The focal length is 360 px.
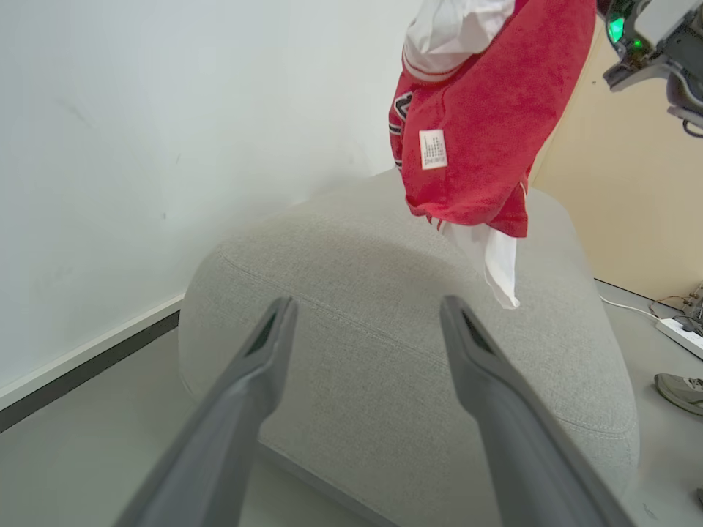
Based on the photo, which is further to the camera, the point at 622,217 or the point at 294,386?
the point at 622,217

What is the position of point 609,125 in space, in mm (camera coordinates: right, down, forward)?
(999, -536, 1353)

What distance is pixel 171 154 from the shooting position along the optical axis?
0.603 m

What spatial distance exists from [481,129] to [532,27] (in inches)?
2.64

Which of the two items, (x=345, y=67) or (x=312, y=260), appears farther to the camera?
(x=345, y=67)

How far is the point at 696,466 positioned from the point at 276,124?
120.8cm

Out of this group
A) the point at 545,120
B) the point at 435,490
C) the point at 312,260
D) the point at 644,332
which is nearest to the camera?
the point at 545,120

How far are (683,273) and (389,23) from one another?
1.499 metres

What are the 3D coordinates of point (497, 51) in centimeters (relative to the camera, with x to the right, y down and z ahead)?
(9.6, -13.9, 23.4)

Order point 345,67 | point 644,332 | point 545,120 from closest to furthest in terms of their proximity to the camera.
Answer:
point 545,120, point 345,67, point 644,332

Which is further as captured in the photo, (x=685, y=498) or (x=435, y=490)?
(x=685, y=498)

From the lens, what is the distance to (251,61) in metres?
0.679

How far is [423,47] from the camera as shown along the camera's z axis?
0.796 ft

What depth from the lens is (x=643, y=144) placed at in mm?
1320

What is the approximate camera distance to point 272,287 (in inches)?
16.39

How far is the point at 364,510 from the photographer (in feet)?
1.450

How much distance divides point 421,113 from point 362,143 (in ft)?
3.411

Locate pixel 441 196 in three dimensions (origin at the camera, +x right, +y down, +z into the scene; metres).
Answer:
(0.068, -0.050, 0.267)

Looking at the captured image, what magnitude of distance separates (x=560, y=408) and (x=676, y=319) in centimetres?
147.5

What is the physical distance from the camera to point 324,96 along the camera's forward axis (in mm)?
937

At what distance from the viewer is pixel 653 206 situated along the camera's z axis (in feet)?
4.493

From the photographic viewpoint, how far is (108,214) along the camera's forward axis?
0.540 metres

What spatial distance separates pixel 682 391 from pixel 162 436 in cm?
123.2
